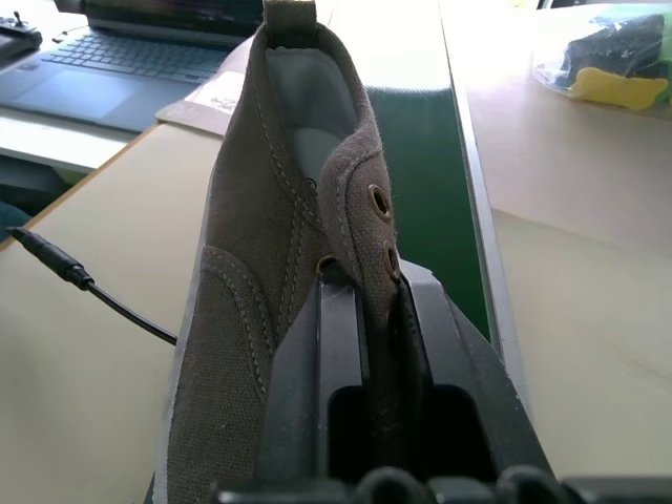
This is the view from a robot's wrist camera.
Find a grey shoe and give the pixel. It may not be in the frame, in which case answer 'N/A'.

<285, 264>

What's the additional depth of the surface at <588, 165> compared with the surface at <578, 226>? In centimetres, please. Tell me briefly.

Roughly 4.5 cm farther from the camera.

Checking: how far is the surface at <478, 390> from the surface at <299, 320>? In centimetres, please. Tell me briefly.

Approximately 3.2 cm.

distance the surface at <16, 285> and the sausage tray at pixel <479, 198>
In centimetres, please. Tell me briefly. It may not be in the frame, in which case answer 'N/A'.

N/A

